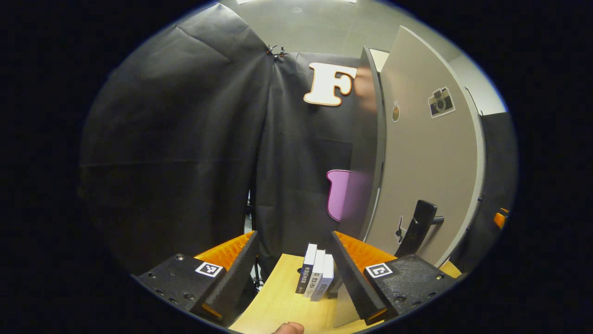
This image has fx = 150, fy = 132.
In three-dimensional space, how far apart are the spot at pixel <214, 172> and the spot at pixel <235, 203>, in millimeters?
About 187 millimeters.
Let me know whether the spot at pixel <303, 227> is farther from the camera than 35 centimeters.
Yes.
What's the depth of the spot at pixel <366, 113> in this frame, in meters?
About 0.383 meters.
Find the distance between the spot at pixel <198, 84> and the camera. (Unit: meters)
About 0.256 meters.
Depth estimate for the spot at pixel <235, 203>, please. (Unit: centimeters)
About 50.7 centimeters.
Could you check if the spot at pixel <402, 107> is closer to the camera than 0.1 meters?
No.
